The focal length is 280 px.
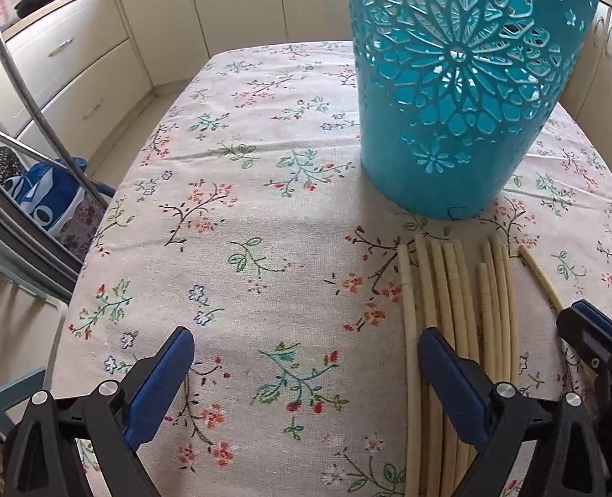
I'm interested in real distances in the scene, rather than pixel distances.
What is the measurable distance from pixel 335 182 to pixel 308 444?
0.145m

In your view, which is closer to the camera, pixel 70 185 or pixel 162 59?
pixel 70 185

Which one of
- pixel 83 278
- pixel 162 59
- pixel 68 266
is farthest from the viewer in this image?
pixel 162 59

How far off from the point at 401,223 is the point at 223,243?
101 millimetres

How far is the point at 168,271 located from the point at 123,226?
0.061m

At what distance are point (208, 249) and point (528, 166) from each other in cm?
25.0

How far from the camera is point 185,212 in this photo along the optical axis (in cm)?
16.6

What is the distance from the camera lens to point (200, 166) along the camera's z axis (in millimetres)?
191

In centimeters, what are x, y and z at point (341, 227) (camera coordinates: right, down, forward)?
(1.9, -1.1, 15.4)

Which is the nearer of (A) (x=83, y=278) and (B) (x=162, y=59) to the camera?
(A) (x=83, y=278)

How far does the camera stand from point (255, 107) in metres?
0.228

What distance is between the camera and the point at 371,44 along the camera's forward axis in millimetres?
93

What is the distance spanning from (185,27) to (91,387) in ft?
4.431

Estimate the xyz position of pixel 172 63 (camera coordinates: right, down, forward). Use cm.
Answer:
(-63.8, -89.4, 102.8)

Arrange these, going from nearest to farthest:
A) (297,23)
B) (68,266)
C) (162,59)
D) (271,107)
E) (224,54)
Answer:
(271,107), (224,54), (68,266), (297,23), (162,59)

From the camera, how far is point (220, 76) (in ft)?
0.902

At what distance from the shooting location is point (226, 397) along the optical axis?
0.108m

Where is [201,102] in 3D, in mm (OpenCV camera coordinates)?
(-107, -150, 245)

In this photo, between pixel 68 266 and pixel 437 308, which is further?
pixel 68 266

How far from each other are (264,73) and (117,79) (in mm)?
1163

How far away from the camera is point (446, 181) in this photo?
12.6 cm

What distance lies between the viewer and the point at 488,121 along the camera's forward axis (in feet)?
0.286

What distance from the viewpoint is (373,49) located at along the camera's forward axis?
3.70 inches
